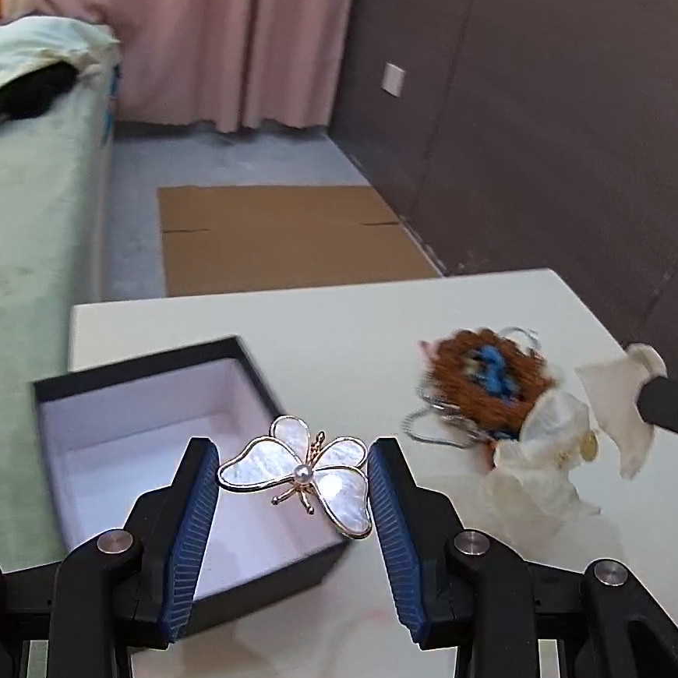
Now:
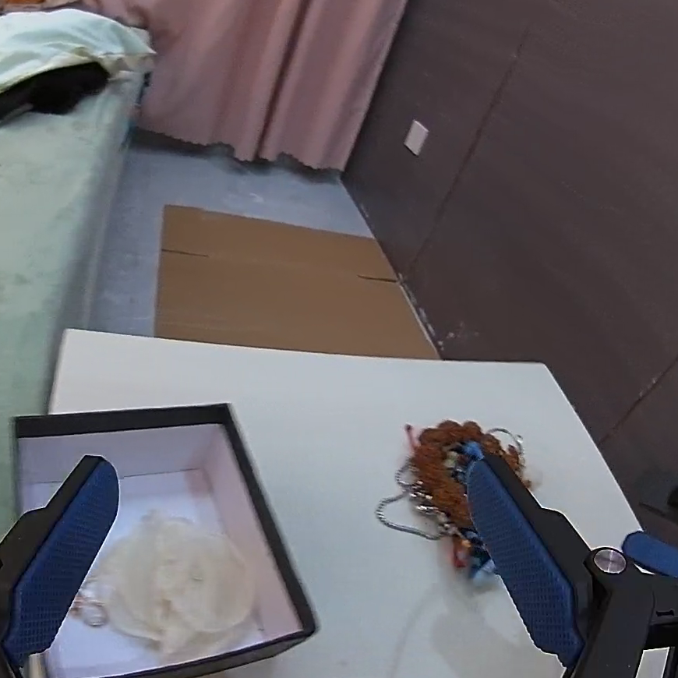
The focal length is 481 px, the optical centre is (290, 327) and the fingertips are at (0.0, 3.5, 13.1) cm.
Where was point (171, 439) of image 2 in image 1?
[188, 383]
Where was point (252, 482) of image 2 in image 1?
[274, 412]
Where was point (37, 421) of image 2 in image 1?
[53, 383]
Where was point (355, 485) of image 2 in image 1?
[378, 404]
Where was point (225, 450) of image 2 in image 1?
[243, 385]
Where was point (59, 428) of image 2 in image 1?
[76, 386]
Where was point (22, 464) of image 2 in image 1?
[47, 433]
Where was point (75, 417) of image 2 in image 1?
[88, 373]
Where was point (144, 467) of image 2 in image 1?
[168, 417]
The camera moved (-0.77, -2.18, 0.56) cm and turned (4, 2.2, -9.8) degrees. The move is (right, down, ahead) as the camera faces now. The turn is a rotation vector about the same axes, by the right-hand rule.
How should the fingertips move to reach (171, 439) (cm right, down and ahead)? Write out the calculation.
Same point in image 1: (188, 383)
Lens distortion: too large to triangulate
Depth ≈ 22.5 cm
Right of the camera ≈ -5.8 cm
Down from the camera ≈ 5.5 cm
Offset = (right, down, depth) - fingertips = (-5.8, 5.5, 22.5) - (0.0, 3.5, 13.1) = (-5.8, 2.0, 9.4) cm
Would closing now pinch that exact spot? no
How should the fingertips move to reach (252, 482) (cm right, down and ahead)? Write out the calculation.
Same point in image 1: (274, 412)
Lens distortion: too large to triangulate
Depth ≈ 20.3 cm
Right of the camera ≈ -1.7 cm
Down from the camera ≈ 6.8 cm
Offset = (right, down, depth) - fingertips = (-1.7, 6.8, 20.3) - (0.0, 3.5, 13.1) = (-1.7, 3.3, 7.2) cm
Would closing now pinch that exact spot? no
